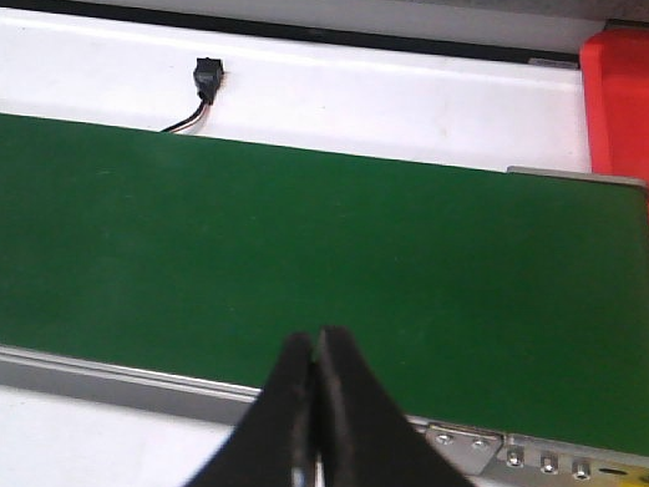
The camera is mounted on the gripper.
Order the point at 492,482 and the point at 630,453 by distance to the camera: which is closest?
point at 630,453
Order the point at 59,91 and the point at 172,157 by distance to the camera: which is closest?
point at 172,157
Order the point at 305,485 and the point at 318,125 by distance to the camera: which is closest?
point at 305,485
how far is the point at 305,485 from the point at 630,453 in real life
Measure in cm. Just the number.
25.0
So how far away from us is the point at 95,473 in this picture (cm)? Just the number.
34.1
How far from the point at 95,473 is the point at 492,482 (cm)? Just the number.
21.3
